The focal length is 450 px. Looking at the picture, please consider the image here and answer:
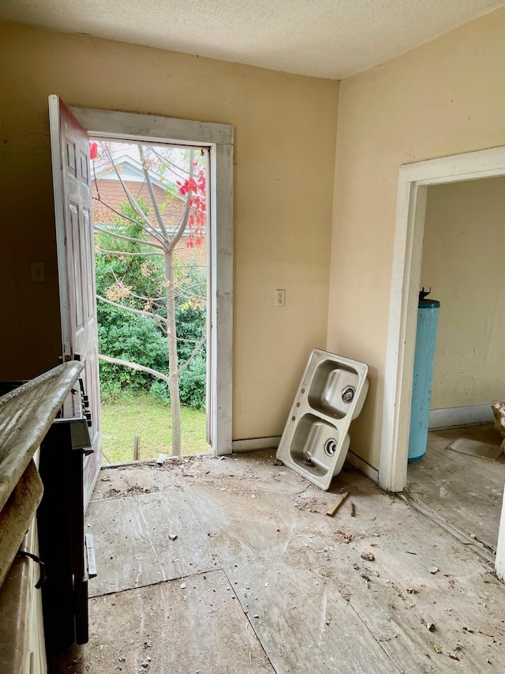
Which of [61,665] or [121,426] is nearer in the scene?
[61,665]

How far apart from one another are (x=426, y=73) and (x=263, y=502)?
2.52 meters

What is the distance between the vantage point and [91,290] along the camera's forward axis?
9.13ft

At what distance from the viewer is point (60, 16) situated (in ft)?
7.46

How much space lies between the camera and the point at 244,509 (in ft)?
8.50

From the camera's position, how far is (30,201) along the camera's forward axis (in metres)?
2.49

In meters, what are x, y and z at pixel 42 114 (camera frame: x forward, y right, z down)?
(2.47, -1.15, -1.22)

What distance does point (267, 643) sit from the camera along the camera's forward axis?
1.70 m

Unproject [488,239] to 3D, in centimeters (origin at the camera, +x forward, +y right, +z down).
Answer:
(367, 191, -79)

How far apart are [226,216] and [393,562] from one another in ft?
7.17

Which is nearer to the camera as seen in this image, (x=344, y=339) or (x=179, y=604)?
(x=179, y=604)

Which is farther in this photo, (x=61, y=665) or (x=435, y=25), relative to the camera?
(x=435, y=25)

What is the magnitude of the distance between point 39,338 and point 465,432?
3.32 m

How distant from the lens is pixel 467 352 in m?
3.82

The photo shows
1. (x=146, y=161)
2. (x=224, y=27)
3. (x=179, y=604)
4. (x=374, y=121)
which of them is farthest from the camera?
(x=146, y=161)

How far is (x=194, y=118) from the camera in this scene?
9.20 ft

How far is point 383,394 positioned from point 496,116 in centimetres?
159

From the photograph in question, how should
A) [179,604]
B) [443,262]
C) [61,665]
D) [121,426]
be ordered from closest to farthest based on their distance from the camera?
[61,665], [179,604], [443,262], [121,426]

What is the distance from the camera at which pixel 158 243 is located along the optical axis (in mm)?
5012

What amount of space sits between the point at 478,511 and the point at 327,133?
8.48ft

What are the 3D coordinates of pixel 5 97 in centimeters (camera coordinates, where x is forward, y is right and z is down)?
(242, -132, -128)

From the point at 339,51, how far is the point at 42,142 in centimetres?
175

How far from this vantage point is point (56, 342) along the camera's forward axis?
2.64 meters
